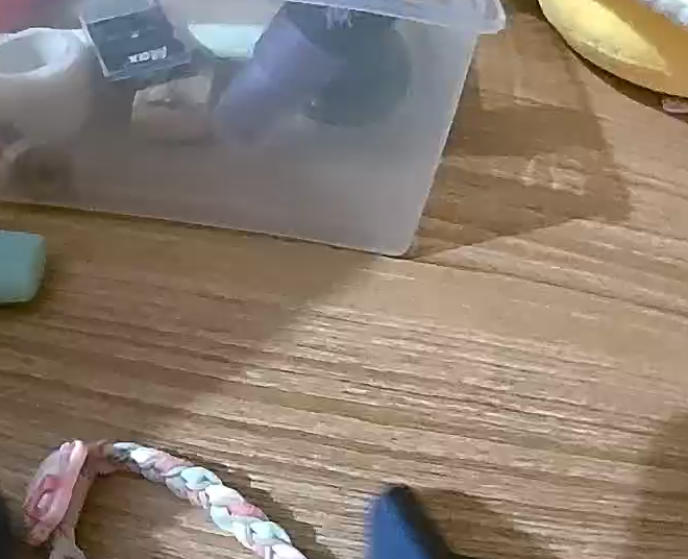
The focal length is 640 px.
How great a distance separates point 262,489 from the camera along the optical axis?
0.127 metres

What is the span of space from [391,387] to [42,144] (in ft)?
0.354

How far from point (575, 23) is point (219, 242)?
0.178m

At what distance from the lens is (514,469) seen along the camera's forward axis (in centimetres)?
13.9

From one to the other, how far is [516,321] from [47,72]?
133mm

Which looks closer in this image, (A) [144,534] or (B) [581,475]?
(A) [144,534]

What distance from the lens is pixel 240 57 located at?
0.428 feet

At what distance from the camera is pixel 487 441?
0.143 meters

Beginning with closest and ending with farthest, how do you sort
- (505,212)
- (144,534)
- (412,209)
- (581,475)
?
(144,534)
(581,475)
(412,209)
(505,212)

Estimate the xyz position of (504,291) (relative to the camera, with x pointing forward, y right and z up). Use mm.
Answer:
(174, 44, -3)

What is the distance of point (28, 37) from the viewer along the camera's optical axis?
12.6cm

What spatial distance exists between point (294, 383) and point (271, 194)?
4.9 cm

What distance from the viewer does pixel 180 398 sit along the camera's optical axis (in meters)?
0.139

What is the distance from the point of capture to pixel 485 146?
219 mm

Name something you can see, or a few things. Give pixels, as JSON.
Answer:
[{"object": "clear plastic bin", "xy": [363, 189]}]

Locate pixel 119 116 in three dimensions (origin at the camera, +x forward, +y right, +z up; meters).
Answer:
(0.145, -0.052, 0.040)

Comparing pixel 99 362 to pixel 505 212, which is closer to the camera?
pixel 99 362

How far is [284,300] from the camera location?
16.1 centimetres
